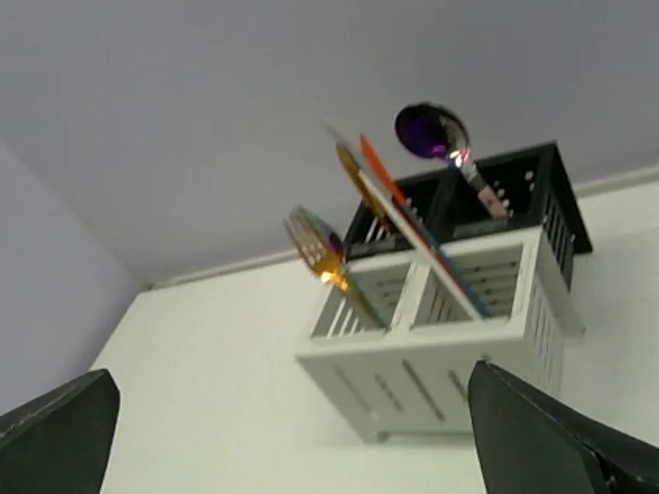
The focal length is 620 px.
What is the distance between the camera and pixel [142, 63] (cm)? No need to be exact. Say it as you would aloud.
Seventy-seven centimetres.
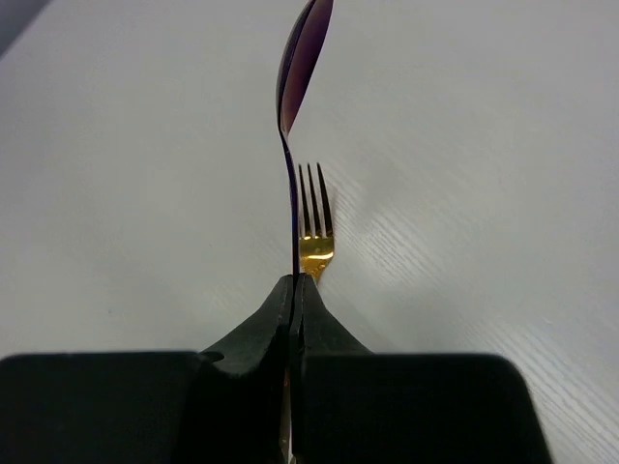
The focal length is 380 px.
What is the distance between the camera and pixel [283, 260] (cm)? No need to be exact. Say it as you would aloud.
Twenty-five centimetres.
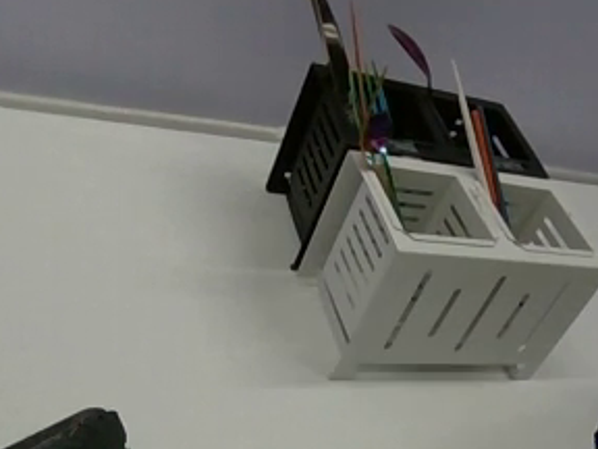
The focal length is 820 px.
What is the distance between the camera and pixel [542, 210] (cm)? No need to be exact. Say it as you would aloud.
Sixty-four centimetres.
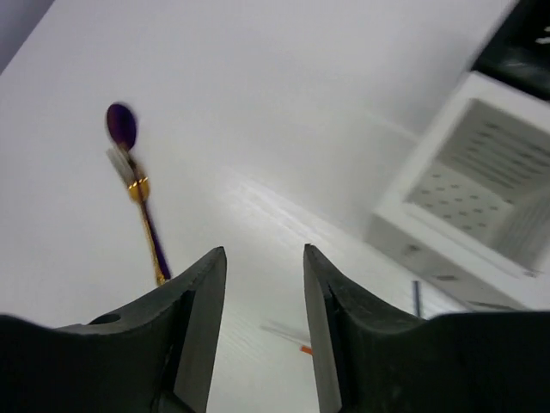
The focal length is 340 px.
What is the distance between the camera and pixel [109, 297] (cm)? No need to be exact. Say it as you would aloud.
Thirty-six centimetres.
